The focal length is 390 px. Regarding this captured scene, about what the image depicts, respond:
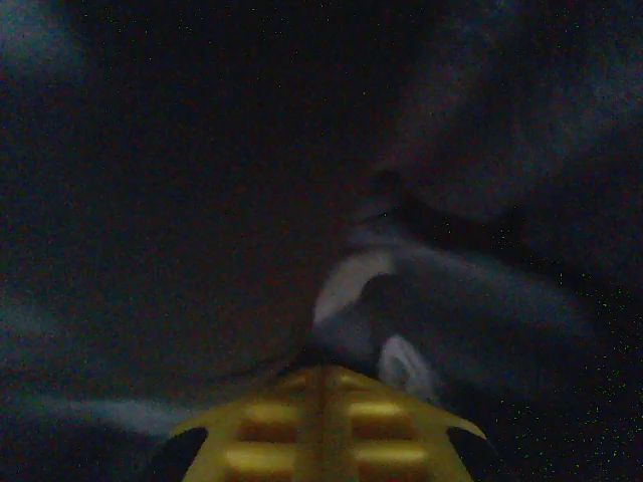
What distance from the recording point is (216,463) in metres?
0.06

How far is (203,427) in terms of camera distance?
6.5 centimetres

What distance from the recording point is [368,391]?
77mm

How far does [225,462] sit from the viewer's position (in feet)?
0.19

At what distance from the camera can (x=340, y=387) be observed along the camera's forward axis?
8.0 cm

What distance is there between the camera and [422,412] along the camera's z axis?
70 millimetres

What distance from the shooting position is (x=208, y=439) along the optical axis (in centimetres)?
6.1

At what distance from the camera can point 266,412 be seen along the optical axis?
7.1 cm

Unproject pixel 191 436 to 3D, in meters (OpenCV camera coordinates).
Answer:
(-0.022, 0.032, 0.063)

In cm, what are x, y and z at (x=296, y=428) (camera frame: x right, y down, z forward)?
(-0.5, 3.4, 7.0)

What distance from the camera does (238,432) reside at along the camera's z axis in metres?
0.07

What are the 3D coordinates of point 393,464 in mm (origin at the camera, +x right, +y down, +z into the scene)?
(10, 34, 59)
